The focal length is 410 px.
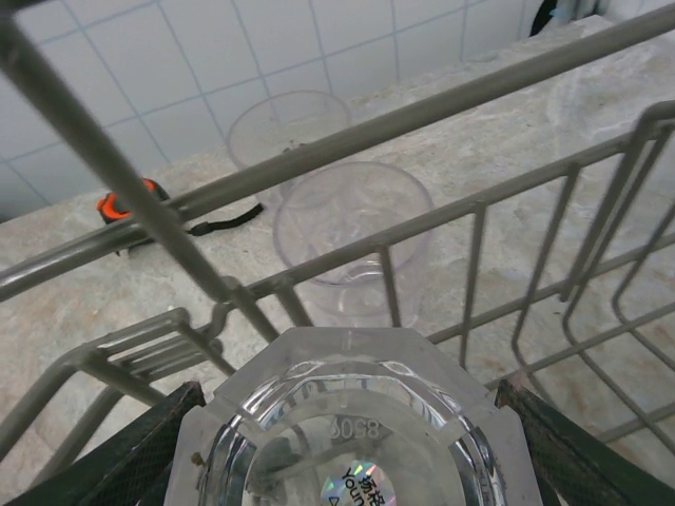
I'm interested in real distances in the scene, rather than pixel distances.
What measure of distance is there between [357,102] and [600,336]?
12.13 inches

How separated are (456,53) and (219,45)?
0.279m

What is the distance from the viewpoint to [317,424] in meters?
0.081

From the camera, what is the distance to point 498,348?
0.249m

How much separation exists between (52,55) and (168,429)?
0.428 m

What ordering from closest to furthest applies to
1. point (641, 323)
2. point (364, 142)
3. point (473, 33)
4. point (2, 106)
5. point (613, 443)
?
point (364, 142) → point (613, 443) → point (641, 323) → point (2, 106) → point (473, 33)

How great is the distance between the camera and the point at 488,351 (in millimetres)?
249

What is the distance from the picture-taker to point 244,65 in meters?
0.429

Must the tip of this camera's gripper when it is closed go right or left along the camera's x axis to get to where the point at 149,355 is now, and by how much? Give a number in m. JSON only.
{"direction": "left", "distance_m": 0.058}

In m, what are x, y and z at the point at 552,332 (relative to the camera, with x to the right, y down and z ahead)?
(0.128, 0.048, 0.249)

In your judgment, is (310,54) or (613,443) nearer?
(613,443)

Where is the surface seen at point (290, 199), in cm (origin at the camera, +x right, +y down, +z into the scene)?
(-2.9, -3.0, 23.3)

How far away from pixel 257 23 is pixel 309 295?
28.7 centimetres

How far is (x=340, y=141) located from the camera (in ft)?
0.239

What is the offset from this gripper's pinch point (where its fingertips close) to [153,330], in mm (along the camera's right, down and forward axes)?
(-51, -15, 11)

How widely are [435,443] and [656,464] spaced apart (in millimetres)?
193

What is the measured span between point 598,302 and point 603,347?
31 mm

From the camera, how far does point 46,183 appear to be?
0.451 metres

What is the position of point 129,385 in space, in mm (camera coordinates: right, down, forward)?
(-62, 38, 119)

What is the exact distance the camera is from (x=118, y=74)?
396 millimetres

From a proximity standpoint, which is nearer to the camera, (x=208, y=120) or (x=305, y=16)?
(x=305, y=16)

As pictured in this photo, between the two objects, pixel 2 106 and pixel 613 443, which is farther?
pixel 2 106

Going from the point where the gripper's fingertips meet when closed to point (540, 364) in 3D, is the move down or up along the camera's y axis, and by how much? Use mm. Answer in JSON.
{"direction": "down", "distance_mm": 30}

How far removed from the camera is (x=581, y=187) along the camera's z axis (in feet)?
1.020

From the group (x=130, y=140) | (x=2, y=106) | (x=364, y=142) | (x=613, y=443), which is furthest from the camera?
(x=130, y=140)

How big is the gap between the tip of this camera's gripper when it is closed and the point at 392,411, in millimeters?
14

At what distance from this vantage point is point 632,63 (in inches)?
15.24
